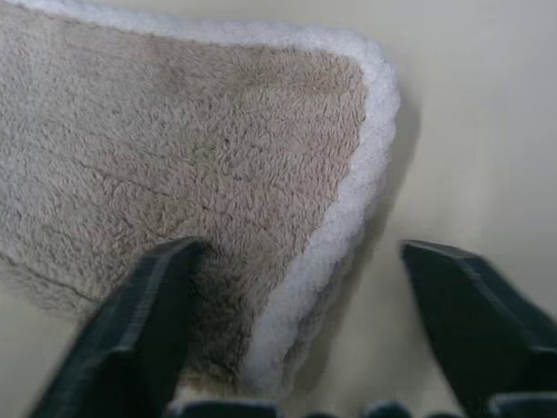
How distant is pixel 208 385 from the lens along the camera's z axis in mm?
83

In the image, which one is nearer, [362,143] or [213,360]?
[213,360]

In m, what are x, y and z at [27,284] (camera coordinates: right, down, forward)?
(-0.068, 0.021, 0.096)

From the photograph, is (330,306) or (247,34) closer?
(330,306)

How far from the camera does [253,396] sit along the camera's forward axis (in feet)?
0.263

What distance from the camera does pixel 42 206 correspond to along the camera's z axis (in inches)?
4.16

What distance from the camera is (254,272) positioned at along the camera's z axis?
9.0cm

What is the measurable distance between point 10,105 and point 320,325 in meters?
0.131

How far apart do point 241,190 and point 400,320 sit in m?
0.055

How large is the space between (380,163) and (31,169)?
0.108 meters

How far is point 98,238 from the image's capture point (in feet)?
0.333

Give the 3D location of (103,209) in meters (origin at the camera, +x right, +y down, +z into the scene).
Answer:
(-0.051, 0.000, 0.105)

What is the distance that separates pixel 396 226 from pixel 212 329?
58 millimetres

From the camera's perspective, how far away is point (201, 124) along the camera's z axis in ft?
0.377

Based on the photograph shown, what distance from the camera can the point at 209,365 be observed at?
0.084m

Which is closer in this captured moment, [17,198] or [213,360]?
[213,360]

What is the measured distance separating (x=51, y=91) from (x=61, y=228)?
57mm

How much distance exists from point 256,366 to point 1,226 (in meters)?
0.085

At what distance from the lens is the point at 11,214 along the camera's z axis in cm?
10.5

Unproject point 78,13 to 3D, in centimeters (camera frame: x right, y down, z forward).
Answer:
(-8.1, -8.0, 14.4)

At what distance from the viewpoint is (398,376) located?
0.089 m
